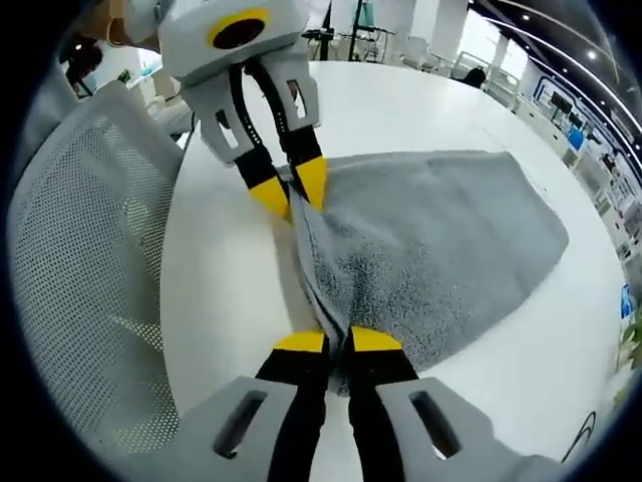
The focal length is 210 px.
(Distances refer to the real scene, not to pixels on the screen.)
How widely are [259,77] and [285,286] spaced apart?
0.14m

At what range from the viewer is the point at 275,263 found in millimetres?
150

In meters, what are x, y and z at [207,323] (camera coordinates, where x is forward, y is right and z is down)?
(0.120, -0.087, 0.062)

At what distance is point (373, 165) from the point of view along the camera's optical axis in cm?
19.5

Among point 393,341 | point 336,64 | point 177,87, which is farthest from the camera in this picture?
point 177,87

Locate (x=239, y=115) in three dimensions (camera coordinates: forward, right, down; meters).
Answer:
(0.111, -0.059, -0.075)

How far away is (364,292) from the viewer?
13.3cm

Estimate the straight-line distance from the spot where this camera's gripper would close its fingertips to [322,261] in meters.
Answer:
0.04

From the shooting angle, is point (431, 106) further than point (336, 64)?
No

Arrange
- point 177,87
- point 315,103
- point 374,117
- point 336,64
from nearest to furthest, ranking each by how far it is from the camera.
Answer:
point 315,103 < point 374,117 < point 336,64 < point 177,87

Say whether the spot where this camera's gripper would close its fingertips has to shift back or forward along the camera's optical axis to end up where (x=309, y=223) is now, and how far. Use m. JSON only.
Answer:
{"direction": "forward", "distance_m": 0.024}

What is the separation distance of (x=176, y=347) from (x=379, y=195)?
206 millimetres

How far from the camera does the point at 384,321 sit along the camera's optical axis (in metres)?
0.12

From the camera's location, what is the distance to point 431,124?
301 millimetres

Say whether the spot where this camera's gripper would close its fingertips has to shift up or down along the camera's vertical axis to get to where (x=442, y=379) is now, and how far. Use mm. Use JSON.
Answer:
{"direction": "down", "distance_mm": 45}

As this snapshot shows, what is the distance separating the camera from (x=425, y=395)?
0.160 feet

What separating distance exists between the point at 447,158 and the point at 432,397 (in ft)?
0.80

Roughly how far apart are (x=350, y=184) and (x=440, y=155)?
0.13 meters

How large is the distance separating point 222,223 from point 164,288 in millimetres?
77

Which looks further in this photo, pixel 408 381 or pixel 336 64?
pixel 336 64

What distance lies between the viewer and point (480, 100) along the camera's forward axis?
54.0 centimetres

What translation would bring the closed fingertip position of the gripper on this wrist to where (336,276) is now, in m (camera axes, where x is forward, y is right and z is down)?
(0.008, -0.008, -0.028)

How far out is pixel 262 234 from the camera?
0.533ft

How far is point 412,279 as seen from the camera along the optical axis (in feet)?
0.46

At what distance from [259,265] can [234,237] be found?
35 millimetres

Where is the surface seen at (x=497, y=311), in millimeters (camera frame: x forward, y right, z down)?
(131, 140, 65)
